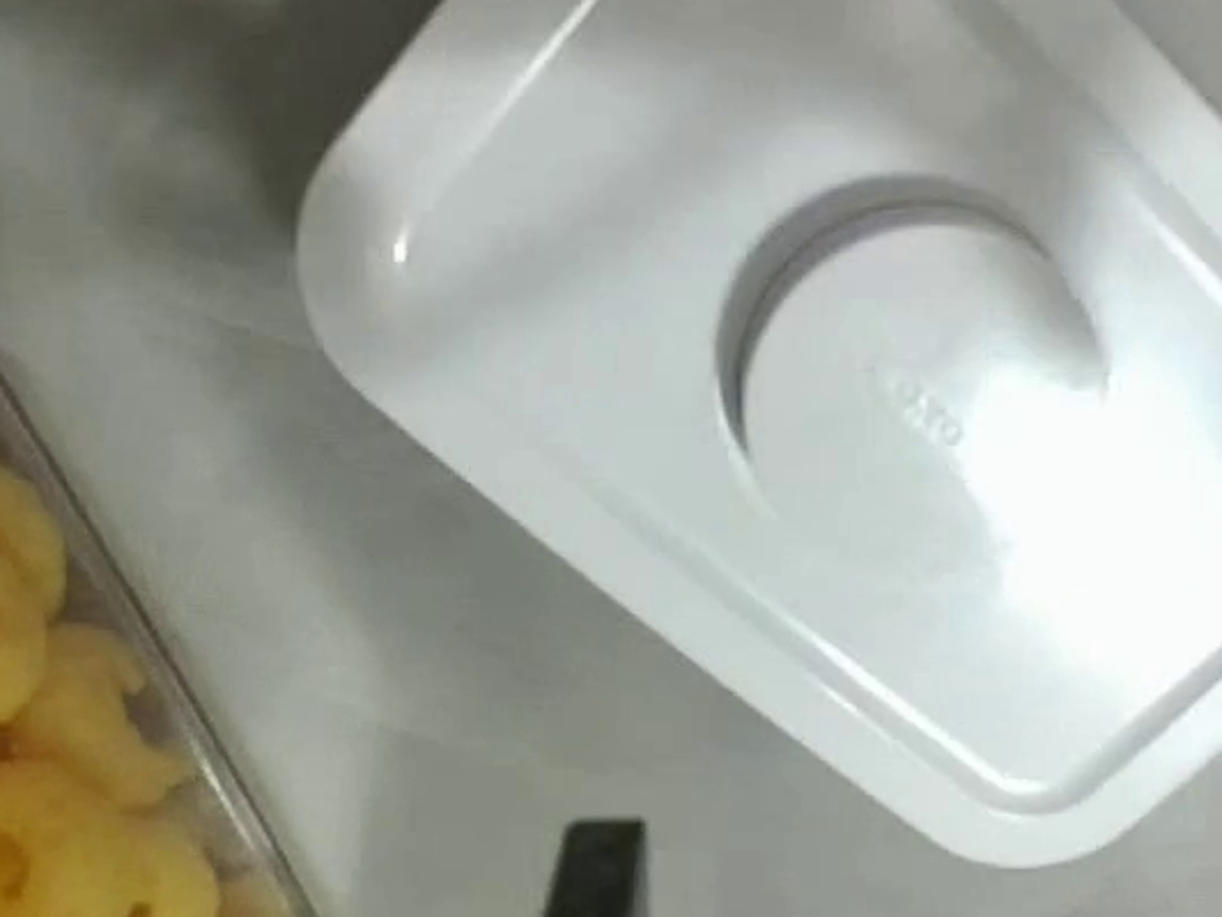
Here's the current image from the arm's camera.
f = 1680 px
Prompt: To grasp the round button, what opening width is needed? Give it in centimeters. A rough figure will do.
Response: 4

